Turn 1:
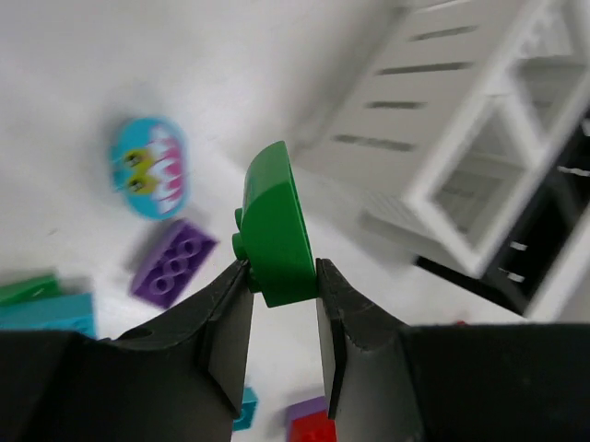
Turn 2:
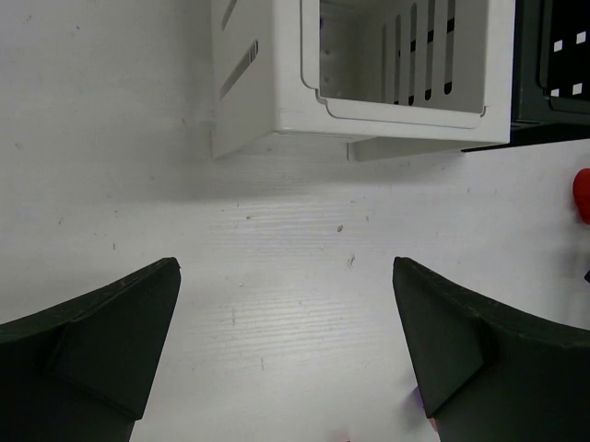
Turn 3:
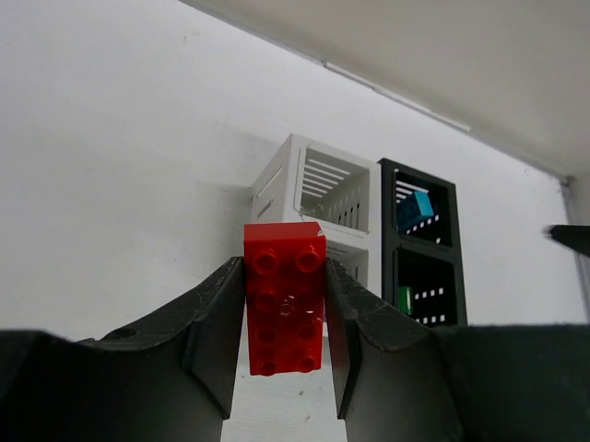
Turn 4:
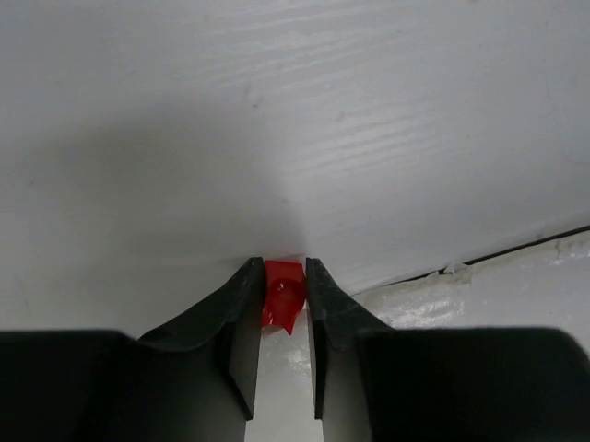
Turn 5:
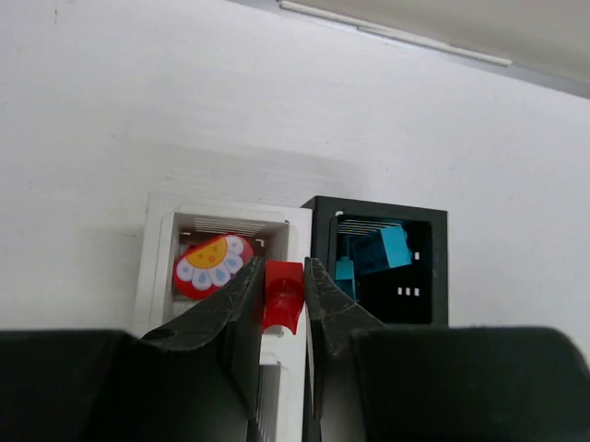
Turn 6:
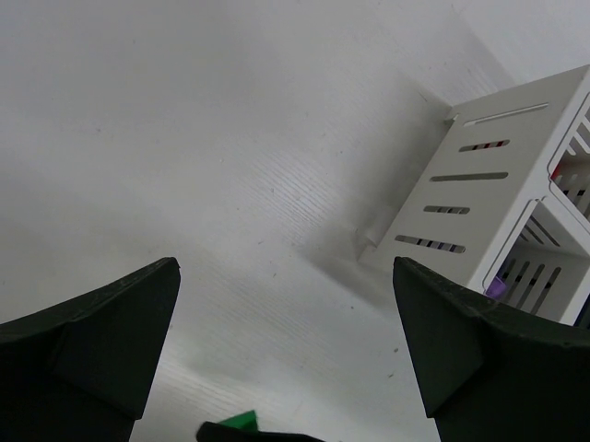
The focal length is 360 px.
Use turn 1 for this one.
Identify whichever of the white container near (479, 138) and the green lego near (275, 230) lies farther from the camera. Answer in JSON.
{"estimate": "white container"}
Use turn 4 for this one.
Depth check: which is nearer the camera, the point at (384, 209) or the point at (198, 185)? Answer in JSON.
{"estimate": "point at (198, 185)"}
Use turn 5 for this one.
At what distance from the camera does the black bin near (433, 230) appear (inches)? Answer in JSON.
{"estimate_in": 10.6}
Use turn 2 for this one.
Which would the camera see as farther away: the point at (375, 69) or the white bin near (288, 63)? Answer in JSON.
{"estimate": "point at (375, 69)"}
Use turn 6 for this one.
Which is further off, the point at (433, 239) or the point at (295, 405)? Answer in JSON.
{"estimate": "point at (295, 405)"}
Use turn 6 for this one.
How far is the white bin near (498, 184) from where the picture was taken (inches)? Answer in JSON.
{"estimate_in": 9.8}
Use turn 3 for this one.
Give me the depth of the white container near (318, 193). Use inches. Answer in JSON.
{"estimate_in": 17.4}
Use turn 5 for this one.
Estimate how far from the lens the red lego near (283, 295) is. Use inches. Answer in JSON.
{"estimate_in": 5.5}
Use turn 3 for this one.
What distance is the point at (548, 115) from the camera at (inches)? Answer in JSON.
{"estimate_in": 26.6}
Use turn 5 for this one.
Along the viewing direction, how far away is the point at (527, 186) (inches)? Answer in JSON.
{"estimate_in": 18.2}
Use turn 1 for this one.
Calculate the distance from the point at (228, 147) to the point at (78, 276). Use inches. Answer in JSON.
{"estimate_in": 5.4}
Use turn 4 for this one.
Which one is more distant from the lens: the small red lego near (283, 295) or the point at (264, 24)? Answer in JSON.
{"estimate": "small red lego near (283, 295)"}
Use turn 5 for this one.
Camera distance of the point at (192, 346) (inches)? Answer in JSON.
{"estimate_in": 2.4}
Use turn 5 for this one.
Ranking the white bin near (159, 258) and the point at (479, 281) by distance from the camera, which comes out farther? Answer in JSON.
{"estimate": "point at (479, 281)"}
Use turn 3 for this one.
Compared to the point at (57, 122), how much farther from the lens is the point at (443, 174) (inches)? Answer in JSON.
{"estimate_in": 9.3}
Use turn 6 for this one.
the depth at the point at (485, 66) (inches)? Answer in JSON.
{"estimate_in": 14.8}
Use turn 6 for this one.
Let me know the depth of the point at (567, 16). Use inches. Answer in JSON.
{"estimate_in": 16.2}
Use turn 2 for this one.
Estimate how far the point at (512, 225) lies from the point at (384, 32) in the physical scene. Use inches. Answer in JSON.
{"estimate_in": 9.1}
